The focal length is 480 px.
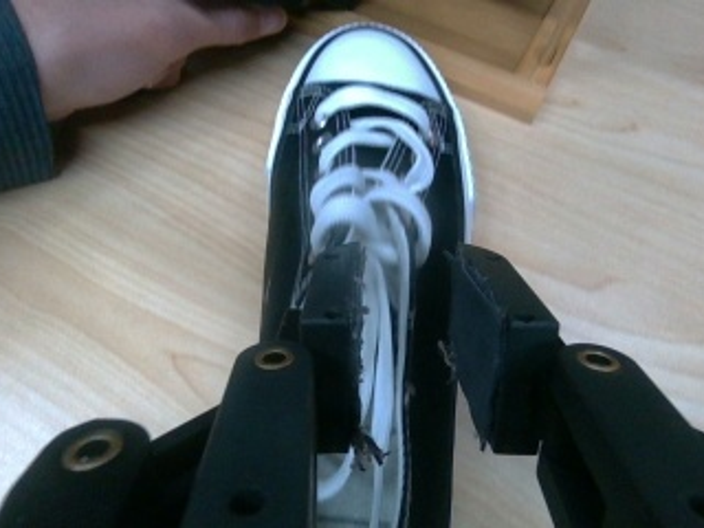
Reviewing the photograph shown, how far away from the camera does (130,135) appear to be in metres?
0.250

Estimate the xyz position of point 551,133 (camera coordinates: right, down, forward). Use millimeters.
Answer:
(107, -71, 255)

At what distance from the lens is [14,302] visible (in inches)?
8.24

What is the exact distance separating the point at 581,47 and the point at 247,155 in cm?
21.0

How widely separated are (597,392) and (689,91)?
0.942 feet

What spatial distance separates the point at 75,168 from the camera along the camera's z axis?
24.1 cm

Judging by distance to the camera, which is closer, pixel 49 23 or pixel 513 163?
pixel 49 23

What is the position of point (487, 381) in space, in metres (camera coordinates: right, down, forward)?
(0.023, 0.020, 0.080)

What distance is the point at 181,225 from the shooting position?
0.745 ft

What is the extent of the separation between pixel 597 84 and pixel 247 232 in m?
0.215

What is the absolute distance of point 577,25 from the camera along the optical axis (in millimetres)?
286

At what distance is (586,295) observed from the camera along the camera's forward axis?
0.705 feet

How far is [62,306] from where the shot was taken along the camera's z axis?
20.9 cm

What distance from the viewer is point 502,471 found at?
7.14 inches

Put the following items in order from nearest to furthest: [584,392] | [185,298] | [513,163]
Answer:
[584,392] → [185,298] → [513,163]

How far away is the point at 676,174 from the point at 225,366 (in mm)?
243

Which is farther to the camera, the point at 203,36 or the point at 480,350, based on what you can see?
the point at 203,36

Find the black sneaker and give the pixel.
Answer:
(375, 207)
